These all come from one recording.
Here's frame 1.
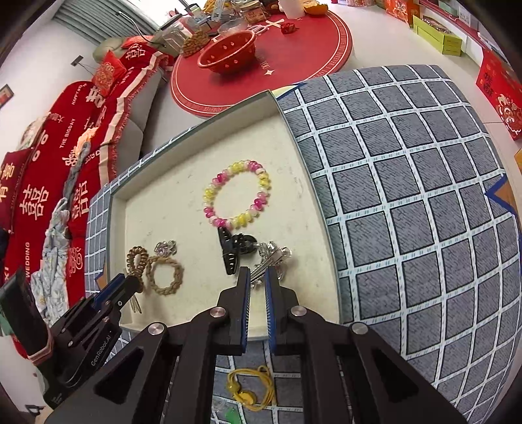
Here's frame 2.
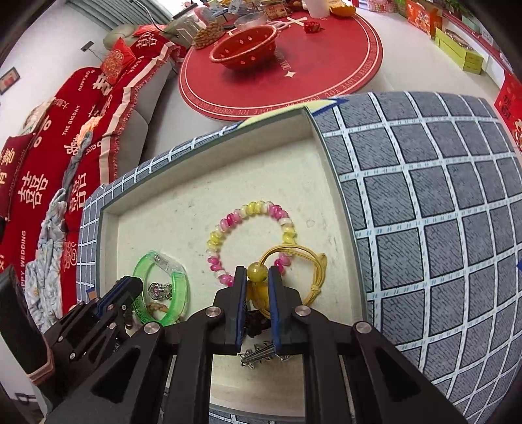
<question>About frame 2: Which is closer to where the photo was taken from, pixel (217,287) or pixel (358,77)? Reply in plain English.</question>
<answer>Pixel (217,287), by the look of it.</answer>
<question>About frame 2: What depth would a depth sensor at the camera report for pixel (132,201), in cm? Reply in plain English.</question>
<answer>The depth is 21.8 cm.</answer>
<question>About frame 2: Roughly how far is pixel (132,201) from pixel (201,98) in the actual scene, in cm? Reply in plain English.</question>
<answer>About 36.8 cm, straight-line.</answer>
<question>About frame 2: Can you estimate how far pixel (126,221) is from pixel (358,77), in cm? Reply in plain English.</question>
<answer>Best guess: 46.6 cm.</answer>
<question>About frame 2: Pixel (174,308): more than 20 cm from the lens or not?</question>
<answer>no</answer>
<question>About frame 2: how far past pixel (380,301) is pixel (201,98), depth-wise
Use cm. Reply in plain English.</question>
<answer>by 33.0 cm</answer>
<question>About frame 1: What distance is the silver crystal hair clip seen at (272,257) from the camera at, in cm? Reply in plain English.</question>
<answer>Close to 16.0 cm.</answer>
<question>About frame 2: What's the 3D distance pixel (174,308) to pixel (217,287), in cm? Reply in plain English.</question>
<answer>It's about 4.5 cm.</answer>
